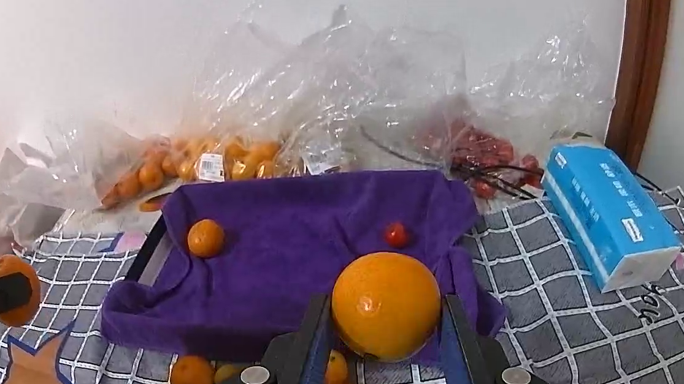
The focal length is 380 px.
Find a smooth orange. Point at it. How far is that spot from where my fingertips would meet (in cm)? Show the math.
Where the fingertips would meet: pixel (387, 312), depth ≈ 12.9 cm
Smooth orange: pixel (386, 296), depth ≈ 10.2 cm
Forward = object depth - fingertip depth = 10.2 - 12.9 = -2.7 cm
Right of the fingertips ≈ -0.1 cm
Down from the fingertips ≈ -1.2 cm
Distance = √(forward² + right² + down²) = √((-2.7)² + (-0.1)² + (-1.2)²) = 3.0 cm
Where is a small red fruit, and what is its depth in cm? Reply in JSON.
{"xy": [397, 236], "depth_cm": 35.8}
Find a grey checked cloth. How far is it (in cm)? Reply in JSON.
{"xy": [683, 343], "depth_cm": 23.6}
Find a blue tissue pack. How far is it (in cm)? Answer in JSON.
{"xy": [625, 241], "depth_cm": 27.2}
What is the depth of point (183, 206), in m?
0.41
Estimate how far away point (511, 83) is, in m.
0.47
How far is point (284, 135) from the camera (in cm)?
49.5
